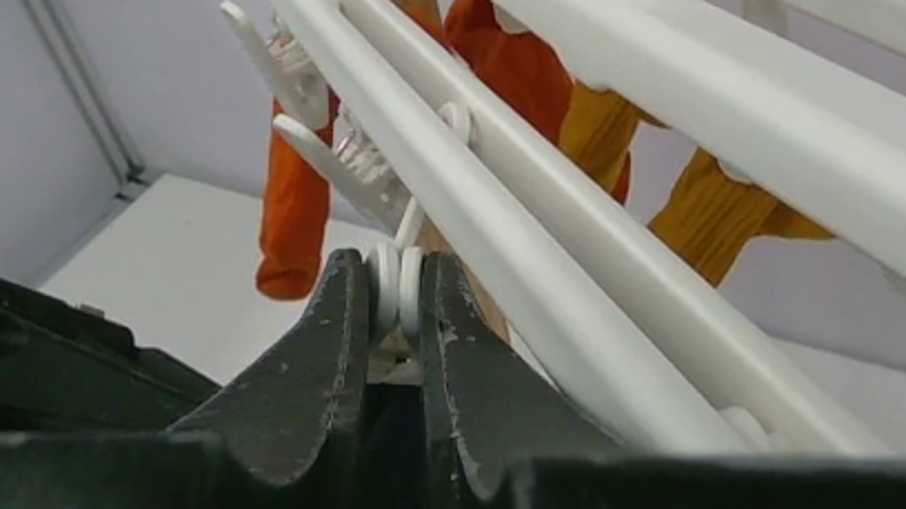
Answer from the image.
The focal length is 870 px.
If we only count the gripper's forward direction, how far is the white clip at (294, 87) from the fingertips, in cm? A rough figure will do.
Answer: 7 cm
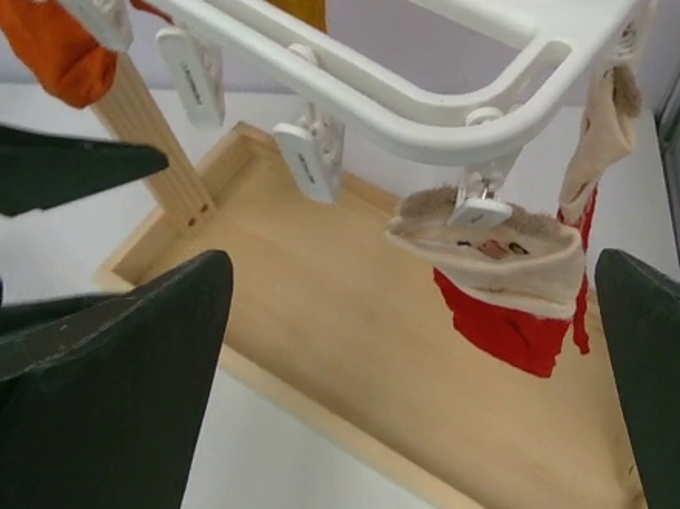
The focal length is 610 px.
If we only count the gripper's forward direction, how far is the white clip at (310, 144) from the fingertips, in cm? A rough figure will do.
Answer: 6 cm
